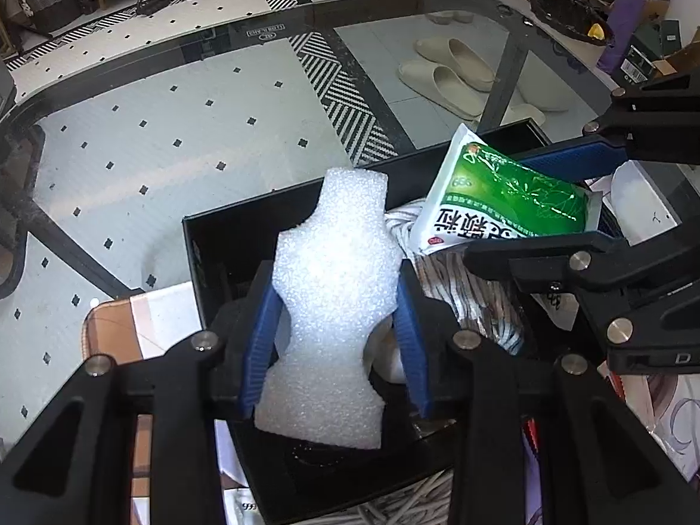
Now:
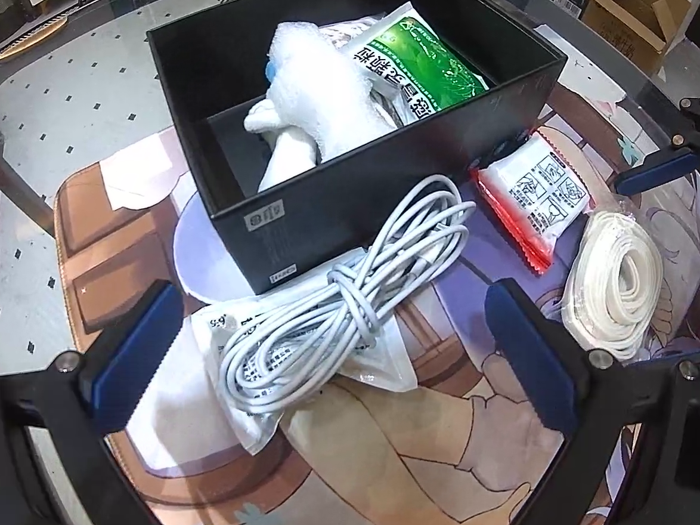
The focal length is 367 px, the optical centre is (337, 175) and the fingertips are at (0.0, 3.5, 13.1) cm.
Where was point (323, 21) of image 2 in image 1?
[391, 203]
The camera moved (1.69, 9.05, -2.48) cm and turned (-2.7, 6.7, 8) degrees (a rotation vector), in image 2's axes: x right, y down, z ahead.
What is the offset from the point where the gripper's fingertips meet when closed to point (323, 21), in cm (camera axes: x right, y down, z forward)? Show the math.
Same point in image 1: (391, 203)
Lens distortion: small
Without the rotation = (391, 203) rotated by (2.7, -6.7, -8) degrees = (350, 181)
Disparity in y = 181 - 21 = 160 px
Pixels from centre = 181 - 175 = 6 px
Depth = (focal length × move down - pixels from centre × move ahead) / disparity = (367 × 9.05 - 6 × (-2.48)) / 160 = (3321.35 - (-14.88)) / 160 = 3336.23 / 160 = 20.9 cm
Right of the camera ≈ -0.8 cm
Down from the camera ≈ -9.3 cm
Offset = (right, down, depth) - fingertips = (-0.8, -9.3, 20.9) - (0.0, 3.5, 13.1) = (-0.8, -12.8, 7.8) cm
Would the fingertips close on that exact spot? no
